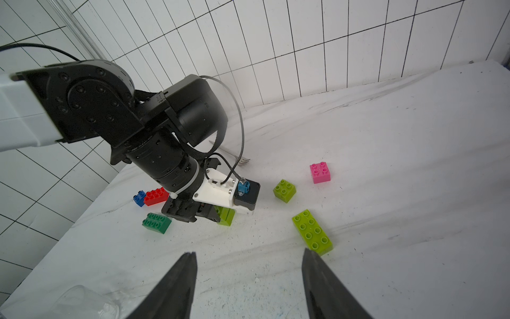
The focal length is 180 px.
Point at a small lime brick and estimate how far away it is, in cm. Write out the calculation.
Position in the image: (284, 191)
Opposite edges: (278, 198), (290, 183)
Size in pixels = √((290 - 278)² + (198 - 183)²) = 19 px
Real size ≈ 3.7 cm
Distance from the camera = focal length × real size / size in pixels = 180 × 3.7 / 19 = 35.1 cm
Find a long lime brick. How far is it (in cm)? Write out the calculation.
Position in the image: (313, 233)
Opposite edges: (303, 239), (321, 227)
Size in pixels = √((321 - 303)² + (239 - 227)²) = 22 px
Real size ≈ 3.3 cm
Distance from the camera = focal length × real size / size in pixels = 180 × 3.3 / 22 = 27.0 cm
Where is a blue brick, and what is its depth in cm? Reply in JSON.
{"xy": [139, 198], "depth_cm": 49.3}
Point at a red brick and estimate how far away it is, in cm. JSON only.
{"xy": [155, 196], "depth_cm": 47.6}
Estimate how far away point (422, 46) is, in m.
0.436
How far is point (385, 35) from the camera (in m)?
0.441
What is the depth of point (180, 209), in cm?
26.7
